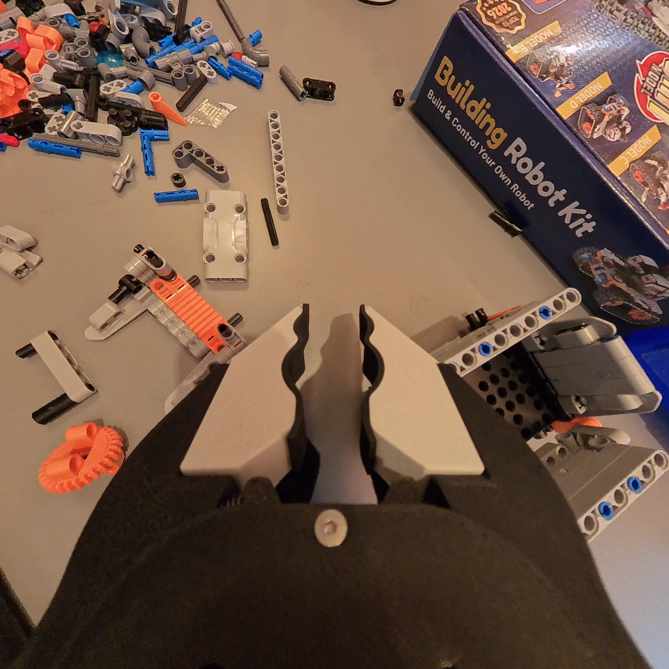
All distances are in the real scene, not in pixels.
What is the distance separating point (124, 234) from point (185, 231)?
0.03 m

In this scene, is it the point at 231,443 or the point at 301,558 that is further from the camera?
the point at 231,443

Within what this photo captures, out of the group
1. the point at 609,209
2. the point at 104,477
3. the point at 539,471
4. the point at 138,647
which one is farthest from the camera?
the point at 609,209

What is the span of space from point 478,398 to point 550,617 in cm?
4.8

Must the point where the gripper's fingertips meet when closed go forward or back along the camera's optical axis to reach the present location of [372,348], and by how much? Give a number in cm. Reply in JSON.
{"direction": "back", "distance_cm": 5.1}

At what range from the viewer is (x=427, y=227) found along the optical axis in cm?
19.7

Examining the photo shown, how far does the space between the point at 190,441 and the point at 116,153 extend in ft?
0.63

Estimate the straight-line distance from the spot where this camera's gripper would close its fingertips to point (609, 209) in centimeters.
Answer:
16.5

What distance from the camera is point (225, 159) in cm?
18.2

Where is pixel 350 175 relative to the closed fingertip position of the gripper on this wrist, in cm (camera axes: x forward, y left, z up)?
(4.2, -1.0, 9.5)

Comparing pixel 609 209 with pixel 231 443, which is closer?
pixel 231 443

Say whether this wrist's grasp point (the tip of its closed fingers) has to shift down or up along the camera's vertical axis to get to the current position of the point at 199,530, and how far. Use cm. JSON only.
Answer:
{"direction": "down", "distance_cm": 4.9}

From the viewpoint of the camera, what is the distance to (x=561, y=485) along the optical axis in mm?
116

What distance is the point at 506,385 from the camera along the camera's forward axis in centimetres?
14.4

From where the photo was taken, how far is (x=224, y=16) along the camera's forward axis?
0.20 metres

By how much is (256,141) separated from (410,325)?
160 millimetres

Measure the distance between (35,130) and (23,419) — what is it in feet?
0.53

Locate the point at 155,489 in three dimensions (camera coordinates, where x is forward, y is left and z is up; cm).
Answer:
(5.8, 3.7, -3.2)

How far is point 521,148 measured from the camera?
17.3 centimetres

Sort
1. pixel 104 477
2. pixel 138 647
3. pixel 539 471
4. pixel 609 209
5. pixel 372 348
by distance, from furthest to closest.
pixel 609 209 → pixel 104 477 → pixel 372 348 → pixel 539 471 → pixel 138 647

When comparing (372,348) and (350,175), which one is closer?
(372,348)

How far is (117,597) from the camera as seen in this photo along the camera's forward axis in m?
0.04

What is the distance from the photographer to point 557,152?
161 mm

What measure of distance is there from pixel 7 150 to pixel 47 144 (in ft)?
0.07

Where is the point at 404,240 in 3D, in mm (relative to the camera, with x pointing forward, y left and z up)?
(191, -48, 64)

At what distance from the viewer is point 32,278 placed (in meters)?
0.15

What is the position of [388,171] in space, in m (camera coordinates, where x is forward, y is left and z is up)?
(0.201, -0.039, 0.116)
